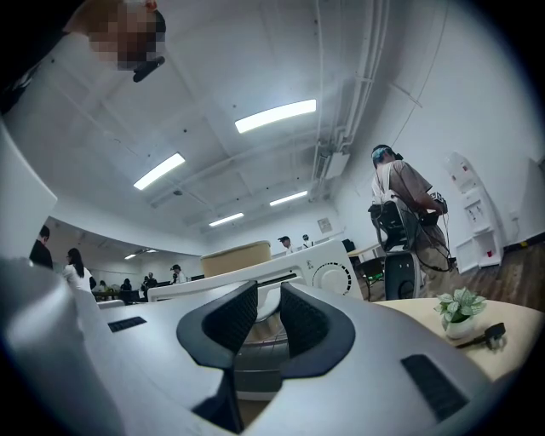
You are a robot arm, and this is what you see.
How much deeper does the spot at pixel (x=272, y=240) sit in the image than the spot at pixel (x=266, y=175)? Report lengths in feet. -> 3.5 feet
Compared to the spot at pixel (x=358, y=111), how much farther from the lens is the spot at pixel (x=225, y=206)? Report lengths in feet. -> 8.7 feet
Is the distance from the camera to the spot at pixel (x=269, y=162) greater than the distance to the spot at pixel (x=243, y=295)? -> Yes
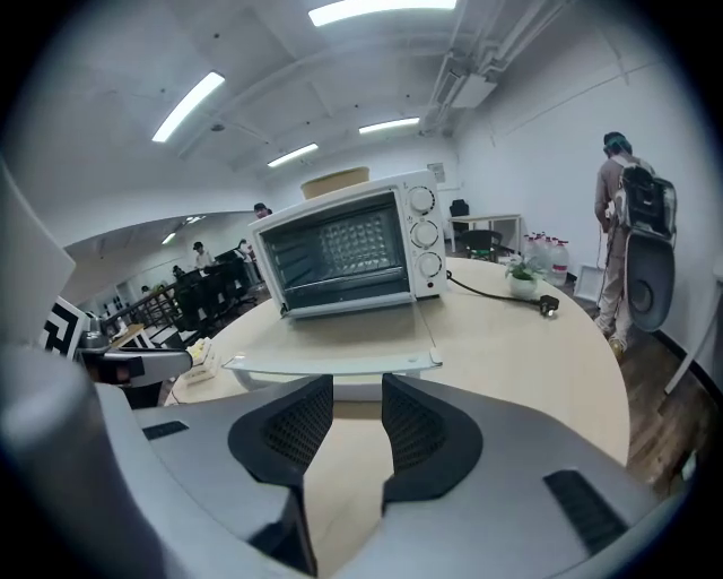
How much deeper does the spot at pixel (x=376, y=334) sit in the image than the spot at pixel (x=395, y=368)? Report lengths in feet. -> 0.5 feet
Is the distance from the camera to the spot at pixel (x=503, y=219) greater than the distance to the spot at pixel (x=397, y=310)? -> Yes
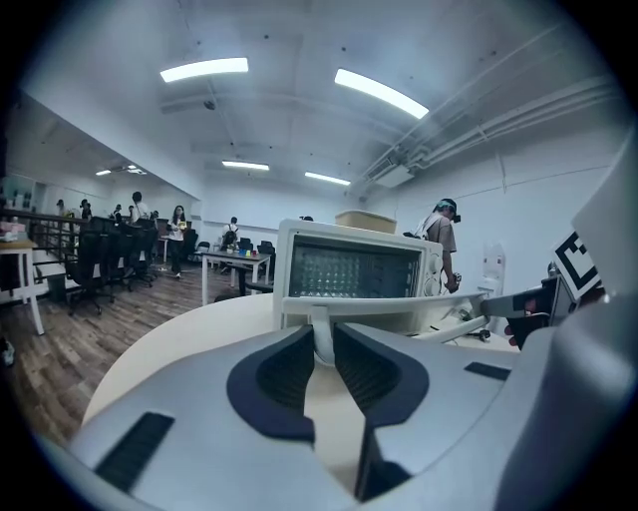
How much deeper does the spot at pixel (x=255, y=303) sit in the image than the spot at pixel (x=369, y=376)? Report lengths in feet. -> 1.5 feet
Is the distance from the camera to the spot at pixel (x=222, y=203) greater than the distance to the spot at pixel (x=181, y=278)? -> Yes
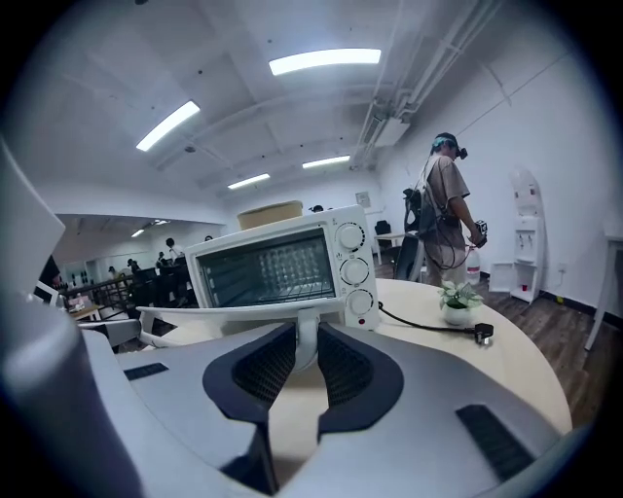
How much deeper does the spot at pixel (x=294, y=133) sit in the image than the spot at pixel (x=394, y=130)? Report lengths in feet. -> 1.8 feet
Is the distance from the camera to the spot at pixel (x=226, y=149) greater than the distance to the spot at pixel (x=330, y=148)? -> No
